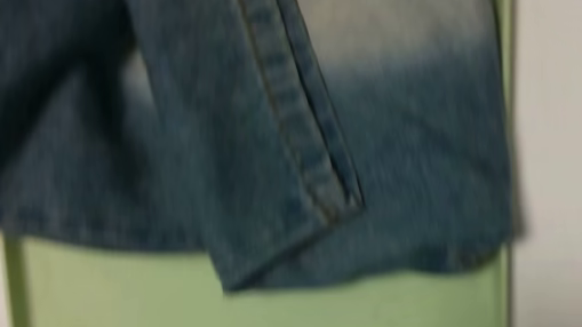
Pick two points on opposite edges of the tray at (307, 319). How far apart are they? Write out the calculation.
True size ≈ 26.6 cm
Opposite edges: (9, 314), (511, 324)
Apparent size = √((511 − 9)² + (324 − 314)²) = 502 px
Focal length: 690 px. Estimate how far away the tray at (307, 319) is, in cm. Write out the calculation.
Distance from the camera = focal length × true size ÷ apparent size = 690 × 26.6 ÷ 502 = 36.6 cm
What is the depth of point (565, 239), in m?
0.353
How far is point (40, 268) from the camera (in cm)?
37.0
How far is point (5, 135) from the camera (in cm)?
32.1
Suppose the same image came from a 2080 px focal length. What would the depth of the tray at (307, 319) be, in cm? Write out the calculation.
Distance from the camera = focal length × true size ÷ apparent size = 2080 × 26.6 ÷ 502 = 110.2 cm
